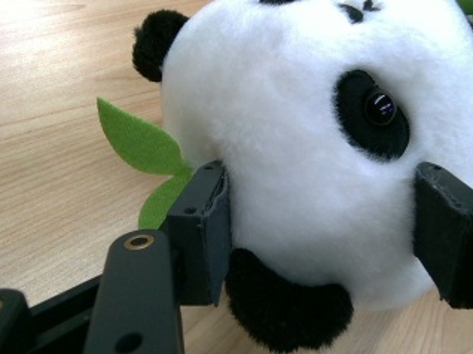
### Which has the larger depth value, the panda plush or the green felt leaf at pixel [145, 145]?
green felt leaf

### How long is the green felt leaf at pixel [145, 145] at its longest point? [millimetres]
33

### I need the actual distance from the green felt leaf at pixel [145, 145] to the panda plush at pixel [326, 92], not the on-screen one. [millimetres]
74

